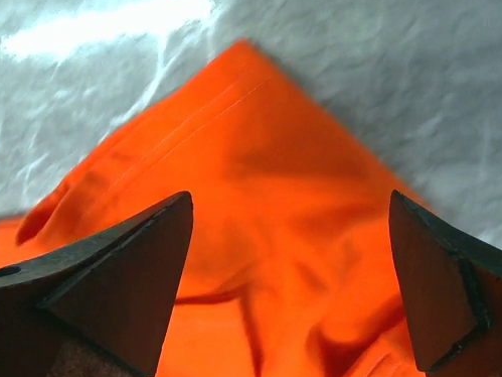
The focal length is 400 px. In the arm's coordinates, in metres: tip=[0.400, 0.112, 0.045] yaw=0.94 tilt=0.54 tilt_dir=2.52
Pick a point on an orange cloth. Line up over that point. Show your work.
Orange cloth: pixel (289, 306)
Where the gripper would land: (291, 179)
Gap right in the picture ~ -0.001 m
Gap up in the picture ~ -0.063 m
Picture right, in the arm's axes = (cos(yaw), sin(yaw)) = (cos(0.94), sin(0.94)) = (0.590, 0.808)
Picture up, in the arm's axes = (-sin(yaw), cos(yaw)) = (-0.808, 0.590)
Move = gap right * picture right + gap up * picture up = -0.001 * (0.590, 0.808) + (-0.063) * (-0.808, 0.590) = (0.050, -0.038) m
New position = tip + move = (0.400, 0.112) + (0.050, -0.038) = (0.450, 0.074) m
Length of the move = sqrt(0.050**2 + (-0.038)**2) = 0.063 m
Lined up already (within 0.02 m)? 0.063 >= 0.02, so no
